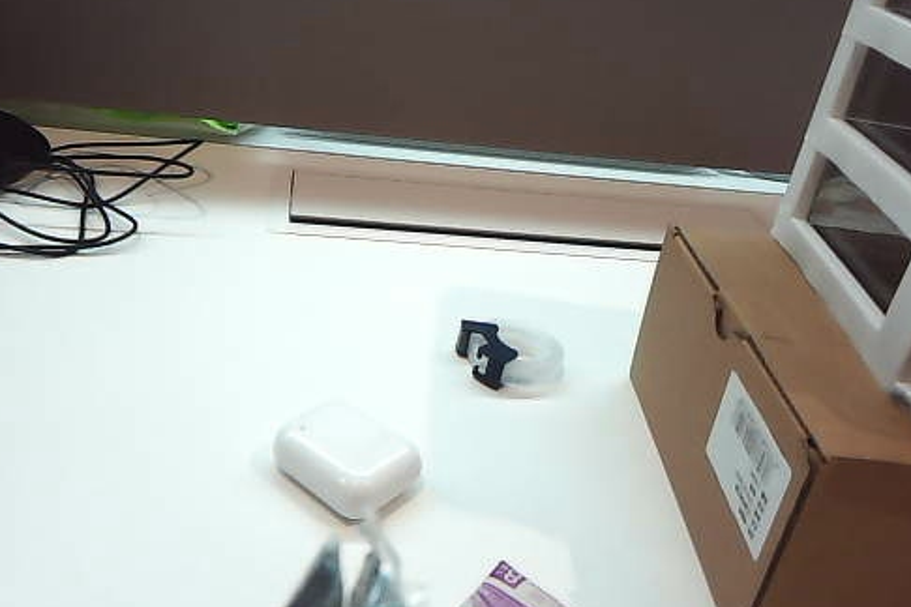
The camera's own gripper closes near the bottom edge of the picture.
Lining my fingers up with the small white oval case located at <347, 459> takes a sideways move of 0.027 metres to the left.
Moving straight along its axis, the tool tip reaches the level of the small white oval case located at <347, 459> after 0.185 metres.
